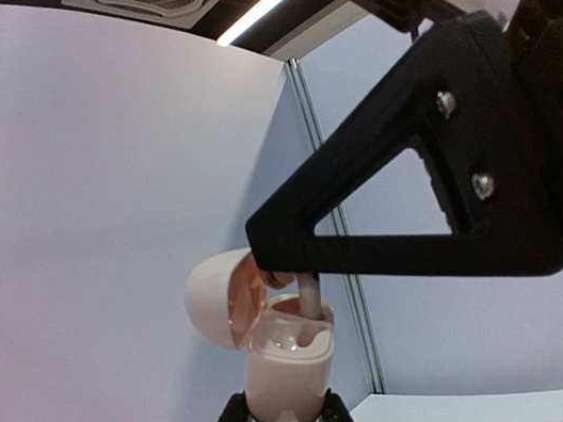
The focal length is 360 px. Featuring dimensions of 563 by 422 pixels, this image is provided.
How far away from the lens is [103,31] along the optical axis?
582mm

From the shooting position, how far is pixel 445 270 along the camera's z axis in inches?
3.07

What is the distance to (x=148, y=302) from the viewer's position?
53.7 cm

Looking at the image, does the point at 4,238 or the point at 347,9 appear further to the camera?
the point at 347,9

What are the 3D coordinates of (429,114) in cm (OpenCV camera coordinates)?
(3.7, -2.5, 8.5)

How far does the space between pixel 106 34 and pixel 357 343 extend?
91.7 cm

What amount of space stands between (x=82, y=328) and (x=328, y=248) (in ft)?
1.62

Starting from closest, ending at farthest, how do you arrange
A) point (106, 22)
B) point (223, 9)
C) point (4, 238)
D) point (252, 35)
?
point (4, 238) → point (106, 22) → point (223, 9) → point (252, 35)

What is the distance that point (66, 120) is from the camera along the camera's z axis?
1.652 feet

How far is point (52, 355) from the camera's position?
408 mm

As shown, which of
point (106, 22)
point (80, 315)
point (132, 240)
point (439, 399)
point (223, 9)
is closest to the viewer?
point (80, 315)

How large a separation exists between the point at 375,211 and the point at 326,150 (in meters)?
0.81

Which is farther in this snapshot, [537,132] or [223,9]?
[223,9]

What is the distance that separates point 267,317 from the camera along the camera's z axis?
0.285ft

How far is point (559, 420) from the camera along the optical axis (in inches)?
16.84

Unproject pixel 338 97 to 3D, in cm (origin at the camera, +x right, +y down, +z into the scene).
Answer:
(14.9, -29.7, 91.4)

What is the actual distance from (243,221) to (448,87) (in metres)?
0.66

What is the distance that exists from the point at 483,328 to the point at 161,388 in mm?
662

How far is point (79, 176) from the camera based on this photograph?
0.50m

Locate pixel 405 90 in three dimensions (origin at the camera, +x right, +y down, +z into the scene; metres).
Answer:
(0.029, -0.029, 0.079)

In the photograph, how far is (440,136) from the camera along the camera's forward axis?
0.279 ft

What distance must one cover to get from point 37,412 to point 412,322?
2.598 feet

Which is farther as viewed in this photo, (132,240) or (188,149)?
(188,149)
